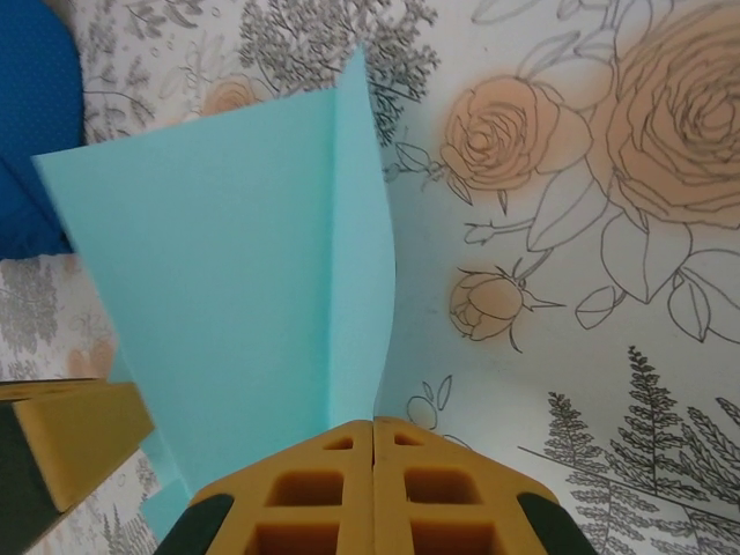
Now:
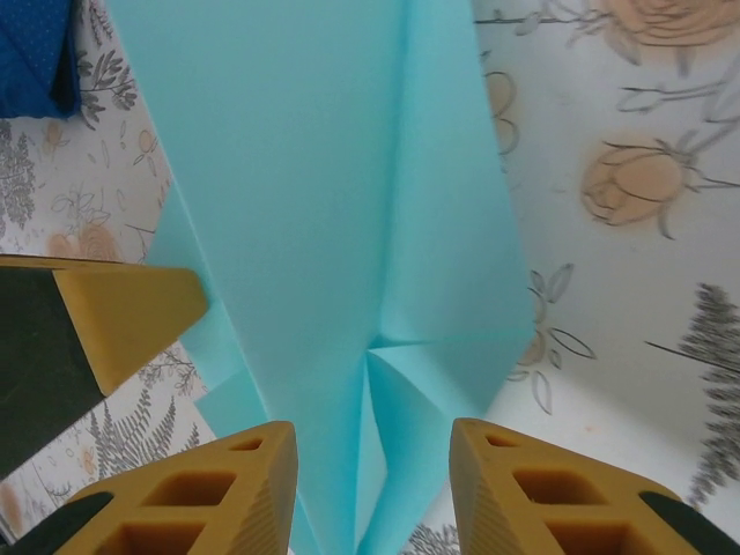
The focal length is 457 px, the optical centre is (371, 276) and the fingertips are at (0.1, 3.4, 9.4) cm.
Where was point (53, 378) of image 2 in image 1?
[14, 500]
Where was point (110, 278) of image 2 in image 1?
[65, 402]
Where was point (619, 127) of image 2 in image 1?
[467, 256]
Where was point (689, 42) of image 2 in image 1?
[504, 186]
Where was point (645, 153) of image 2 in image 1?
[489, 278]
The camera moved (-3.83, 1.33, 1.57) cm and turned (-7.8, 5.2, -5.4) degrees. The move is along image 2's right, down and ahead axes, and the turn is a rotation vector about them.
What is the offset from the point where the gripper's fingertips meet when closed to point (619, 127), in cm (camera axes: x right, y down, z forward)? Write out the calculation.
In image 1: (467, 256)
Lens distortion: small
With the camera's turn undone = (467, 256) rotated by (7.8, -5.2, 5.4) degrees = (430, 201)
Parallax in x = 430 − 619 = -189 px
Pixels from centre = 430 − 371 = 59 px
Depth = (focal length × move right − pixels from centre × move ahead) ÷ parallax = (457 × (-3.83) − 59 × 1.57) ÷ (-189) = (-1750.31 − 92.63) ÷ (-189) = -1842.94 ÷ (-189) = 9.8 cm
Right of the camera = (x − centre x) × depth ÷ focal length = (619 − 371) × 9.8 ÷ 457 = 5.3 cm
Down from the camera = (y − centre y) × depth ÷ focal length = (127 − 276) × 9.8 ÷ 457 = -3.2 cm
Offset = (right, down, depth) − fingertips = (5.3, -3.2, 9.8) − (0.1, 3.4, 9.4) = (5.2, -6.6, 0.4) cm
Between the fingers? no
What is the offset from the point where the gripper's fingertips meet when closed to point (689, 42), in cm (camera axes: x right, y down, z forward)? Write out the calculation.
In image 1: (504, 186)
Lens distortion: small
With the camera's turn undone = (504, 186) rotated by (7.8, -5.2, 5.4) degrees = (475, 134)
Parallax in x = 475 − 689 = -214 px
Pixels from centre = 475 − 371 = 104 px
Depth = (focal length × move right − pixels from centre × move ahead) ÷ parallax = (457 × (-3.83) − 104 × 1.57) ÷ (-214) = (-1750.31 − 163.28) ÷ (-214) = -1913.59 ÷ (-214) = 8.9 cm
Right of the camera = (x − centre x) × depth ÷ focal length = (689 − 371) × 8.9 ÷ 457 = 6.2 cm
Down from the camera = (y − centre y) × depth ÷ focal length = (42 − 276) × 8.9 ÷ 457 = -4.6 cm
Offset = (right, down, depth) − fingertips = (6.2, -4.6, 8.9) − (0.1, 3.4, 9.4) = (6.1, -8.0, -0.5) cm
Between the fingers? no
